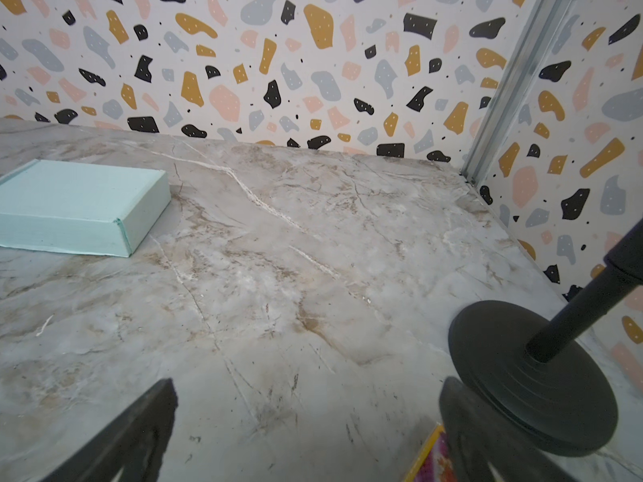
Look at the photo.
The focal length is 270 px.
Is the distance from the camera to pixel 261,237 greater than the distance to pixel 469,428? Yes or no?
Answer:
yes
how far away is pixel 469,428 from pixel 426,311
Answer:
19.7 centimetres
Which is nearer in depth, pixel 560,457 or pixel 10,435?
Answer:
pixel 10,435
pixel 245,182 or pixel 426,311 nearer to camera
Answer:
pixel 426,311
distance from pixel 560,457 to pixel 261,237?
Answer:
29.8 centimetres
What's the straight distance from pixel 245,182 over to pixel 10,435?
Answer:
32.6 centimetres
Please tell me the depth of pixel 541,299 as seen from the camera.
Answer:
30.1 centimetres
